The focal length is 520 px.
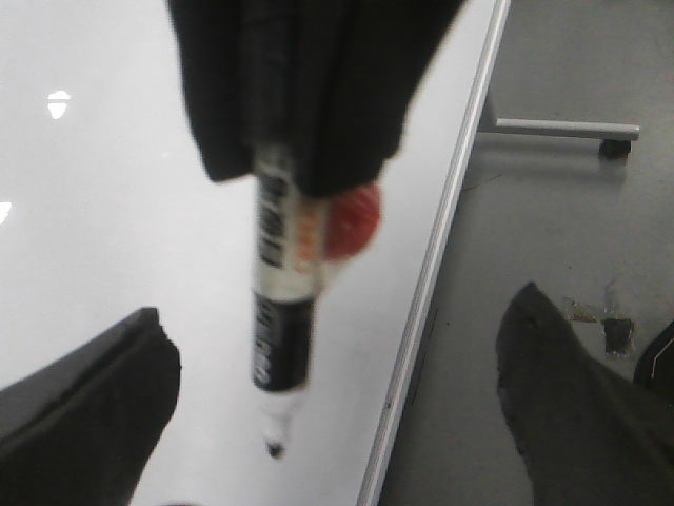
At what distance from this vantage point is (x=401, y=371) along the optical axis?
406mm

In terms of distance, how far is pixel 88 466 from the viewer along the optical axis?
8.4cm

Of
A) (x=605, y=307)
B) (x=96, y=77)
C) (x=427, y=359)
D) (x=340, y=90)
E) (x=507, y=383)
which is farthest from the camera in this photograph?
(x=427, y=359)

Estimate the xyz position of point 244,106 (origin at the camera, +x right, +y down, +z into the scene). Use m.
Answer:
(-0.016, -0.021, 0.089)

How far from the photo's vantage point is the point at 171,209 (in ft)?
1.045

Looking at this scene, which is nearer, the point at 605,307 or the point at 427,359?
the point at 605,307

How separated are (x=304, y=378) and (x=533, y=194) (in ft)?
3.668

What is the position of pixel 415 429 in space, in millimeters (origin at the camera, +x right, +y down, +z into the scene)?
(155, 398, 1035)

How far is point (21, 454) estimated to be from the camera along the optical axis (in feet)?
0.228

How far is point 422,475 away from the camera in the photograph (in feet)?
3.254

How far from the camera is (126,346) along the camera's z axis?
0.093 metres

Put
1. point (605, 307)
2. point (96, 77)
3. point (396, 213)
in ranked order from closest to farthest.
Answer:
point (96, 77)
point (396, 213)
point (605, 307)

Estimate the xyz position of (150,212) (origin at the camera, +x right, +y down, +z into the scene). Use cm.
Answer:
(-11.4, -1.0, 31.4)

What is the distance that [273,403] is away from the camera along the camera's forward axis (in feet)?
0.420

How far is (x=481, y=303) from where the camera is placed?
1092 mm

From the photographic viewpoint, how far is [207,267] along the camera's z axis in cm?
32.5

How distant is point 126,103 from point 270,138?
0.894 ft

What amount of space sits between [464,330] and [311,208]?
1.042m

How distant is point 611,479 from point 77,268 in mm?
296

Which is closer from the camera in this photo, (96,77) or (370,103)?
(370,103)

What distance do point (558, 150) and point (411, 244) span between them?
88.7 centimetres

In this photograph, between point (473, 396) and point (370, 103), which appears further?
point (473, 396)

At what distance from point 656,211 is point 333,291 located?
3.015ft
